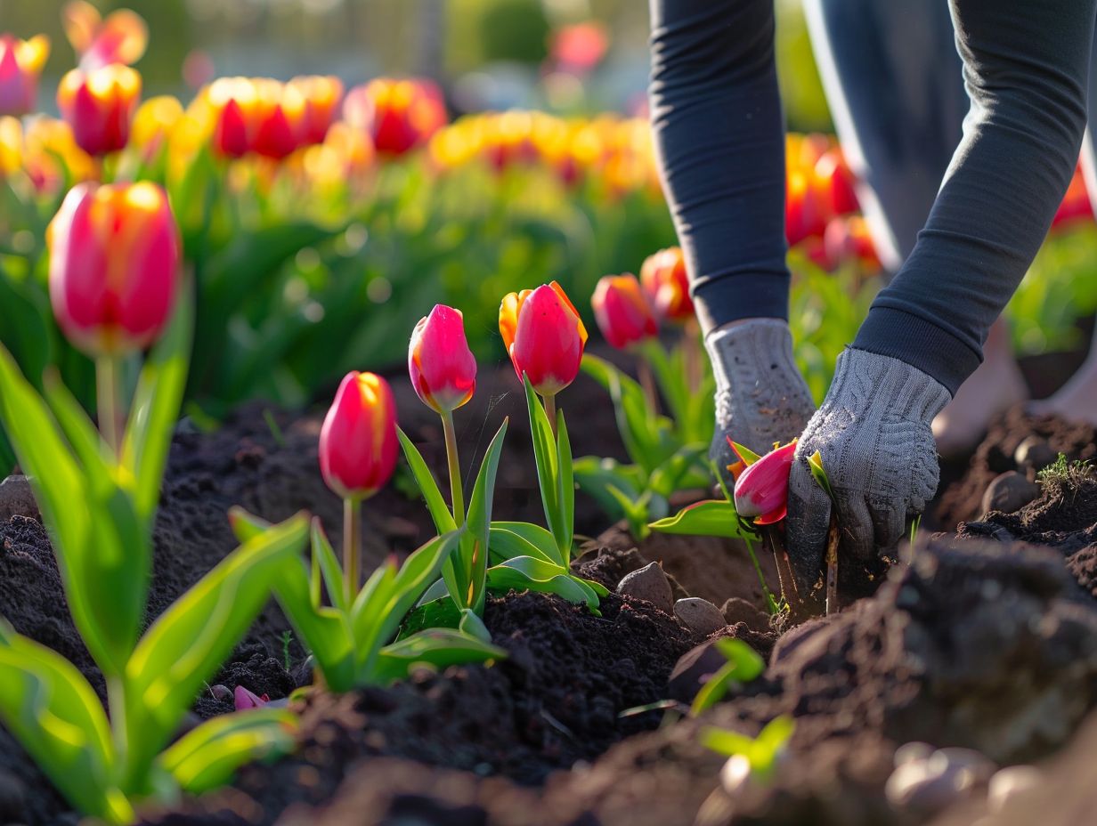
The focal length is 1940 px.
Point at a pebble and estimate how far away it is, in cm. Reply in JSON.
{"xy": [934, 777], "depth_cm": 86.5}
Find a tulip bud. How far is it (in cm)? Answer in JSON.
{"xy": [112, 267], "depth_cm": 88.4}
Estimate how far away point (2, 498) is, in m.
1.398
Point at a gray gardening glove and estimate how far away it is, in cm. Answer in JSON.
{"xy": [864, 461], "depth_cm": 116.6}
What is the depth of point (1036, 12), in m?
1.181
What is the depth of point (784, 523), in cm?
120.9
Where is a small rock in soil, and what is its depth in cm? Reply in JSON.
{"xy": [694, 671], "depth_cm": 106.7}
